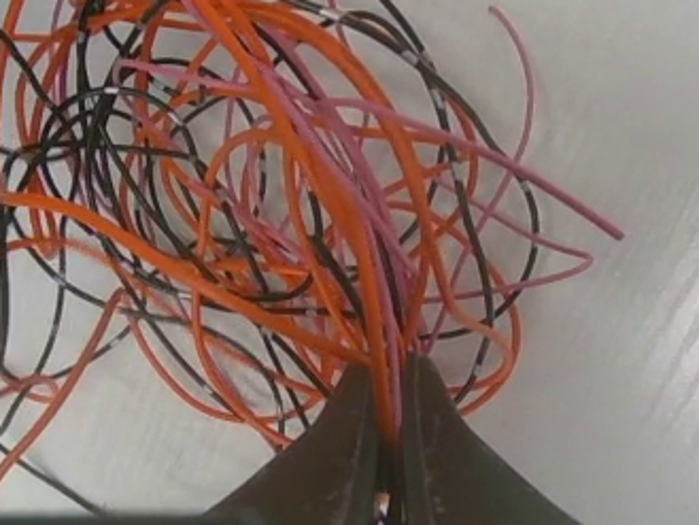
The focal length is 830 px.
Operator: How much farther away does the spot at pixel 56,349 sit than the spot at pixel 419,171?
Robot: 5.1 cm.
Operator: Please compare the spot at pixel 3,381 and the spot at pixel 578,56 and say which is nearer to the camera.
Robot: The spot at pixel 578,56.
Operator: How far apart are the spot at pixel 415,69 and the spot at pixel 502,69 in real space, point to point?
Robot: 2.0 cm.
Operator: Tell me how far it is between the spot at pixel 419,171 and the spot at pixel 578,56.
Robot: 4.7 cm.
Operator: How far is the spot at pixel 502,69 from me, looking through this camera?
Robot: 18.8 cm.
